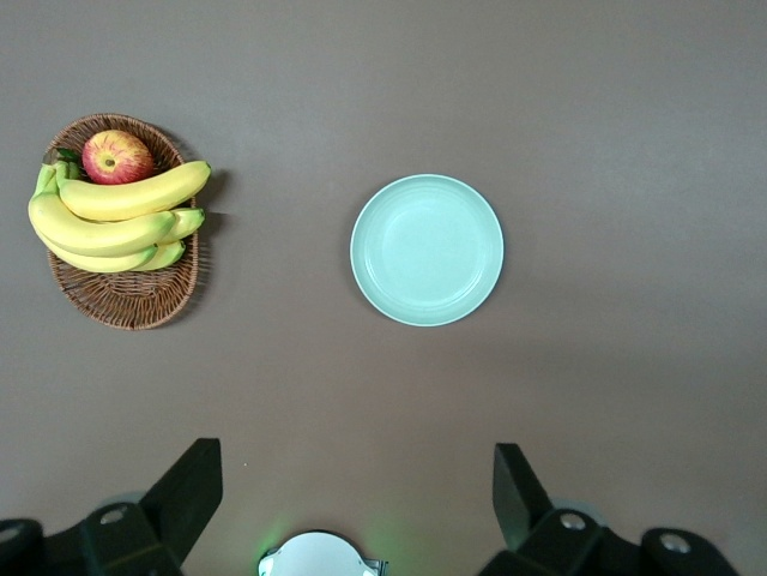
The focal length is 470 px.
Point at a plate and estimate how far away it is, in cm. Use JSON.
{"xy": [427, 250], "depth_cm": 62.6}
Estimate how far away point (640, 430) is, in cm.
66.6
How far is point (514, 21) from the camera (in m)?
0.57
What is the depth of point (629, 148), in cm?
59.4
